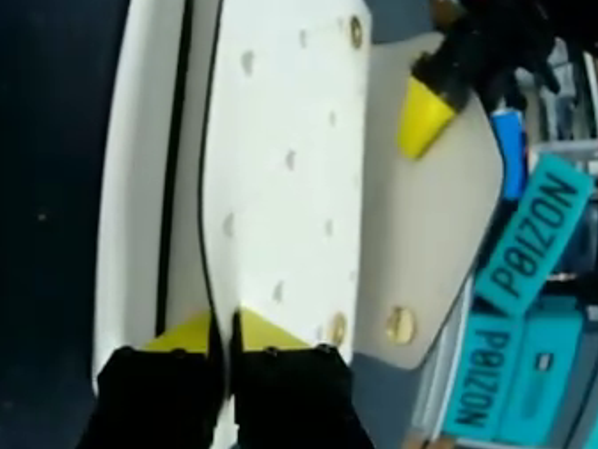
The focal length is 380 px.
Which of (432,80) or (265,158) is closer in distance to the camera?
(265,158)

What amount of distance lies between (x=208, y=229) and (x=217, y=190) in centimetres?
1.0

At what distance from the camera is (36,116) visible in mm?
97

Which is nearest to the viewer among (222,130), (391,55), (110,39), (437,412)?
(222,130)

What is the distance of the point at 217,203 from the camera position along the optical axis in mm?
92

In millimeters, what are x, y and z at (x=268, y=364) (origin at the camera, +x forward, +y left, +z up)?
(82, 6, -32)

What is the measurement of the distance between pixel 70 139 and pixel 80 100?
0.015 meters

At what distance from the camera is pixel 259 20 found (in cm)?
10.3

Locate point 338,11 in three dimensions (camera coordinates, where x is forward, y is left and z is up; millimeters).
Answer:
(153, -22, 96)

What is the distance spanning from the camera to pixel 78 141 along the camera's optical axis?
11.0 cm

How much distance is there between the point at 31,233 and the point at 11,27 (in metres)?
0.070

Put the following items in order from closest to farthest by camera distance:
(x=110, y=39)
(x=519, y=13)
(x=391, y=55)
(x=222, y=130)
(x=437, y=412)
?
(x=222, y=130), (x=110, y=39), (x=519, y=13), (x=391, y=55), (x=437, y=412)

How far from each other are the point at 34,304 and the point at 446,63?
0.679 feet

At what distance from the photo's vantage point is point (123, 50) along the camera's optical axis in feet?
0.391

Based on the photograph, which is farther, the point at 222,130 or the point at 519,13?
the point at 519,13

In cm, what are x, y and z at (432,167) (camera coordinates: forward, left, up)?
(19.3, -7.2, 2.8)

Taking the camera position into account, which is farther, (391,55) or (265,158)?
(391,55)

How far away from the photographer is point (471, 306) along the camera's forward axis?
2.819 feet

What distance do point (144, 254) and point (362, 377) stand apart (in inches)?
10.10

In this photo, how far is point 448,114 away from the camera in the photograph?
181mm

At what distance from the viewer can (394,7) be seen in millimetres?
356

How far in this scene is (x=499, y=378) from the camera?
80.9 cm

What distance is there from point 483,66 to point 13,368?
0.252m
